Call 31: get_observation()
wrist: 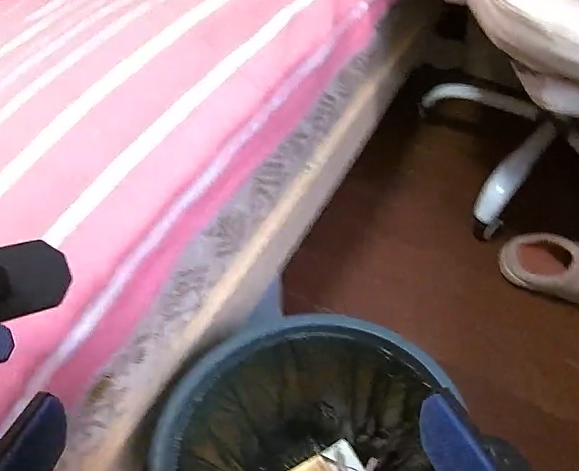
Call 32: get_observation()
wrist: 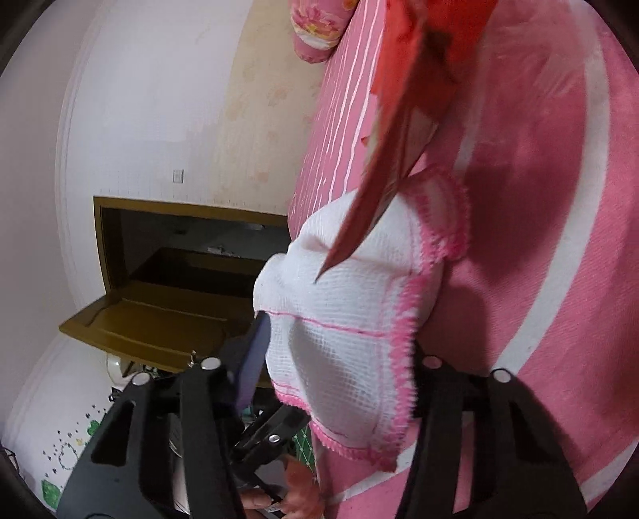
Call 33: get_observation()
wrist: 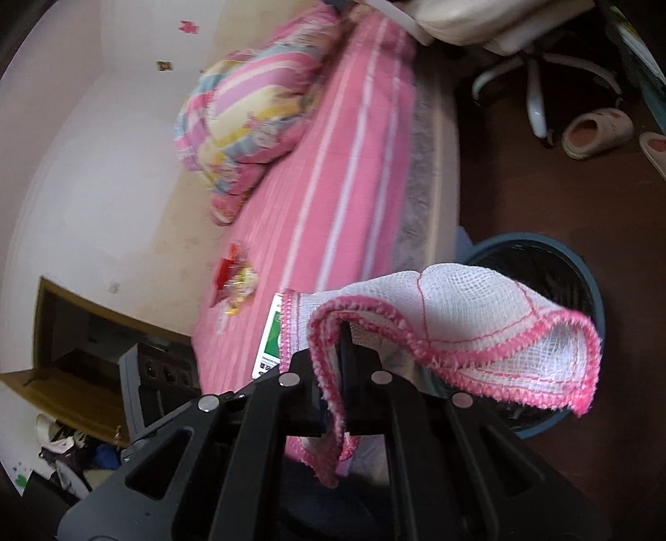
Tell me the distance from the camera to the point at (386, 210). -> ~421 millimeters
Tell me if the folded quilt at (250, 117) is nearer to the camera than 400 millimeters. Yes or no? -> no
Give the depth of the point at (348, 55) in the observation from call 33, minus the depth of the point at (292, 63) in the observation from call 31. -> 104 millimeters
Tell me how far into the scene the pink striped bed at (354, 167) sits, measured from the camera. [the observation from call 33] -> ~433 millimeters
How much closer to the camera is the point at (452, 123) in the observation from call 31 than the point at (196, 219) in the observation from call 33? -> 867 millimeters
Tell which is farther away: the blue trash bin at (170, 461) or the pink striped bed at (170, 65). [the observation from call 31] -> the pink striped bed
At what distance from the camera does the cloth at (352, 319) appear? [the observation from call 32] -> ~92 millimeters
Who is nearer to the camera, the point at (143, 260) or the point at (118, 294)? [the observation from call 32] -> the point at (118, 294)
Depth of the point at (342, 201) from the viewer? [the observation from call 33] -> ~421 millimeters
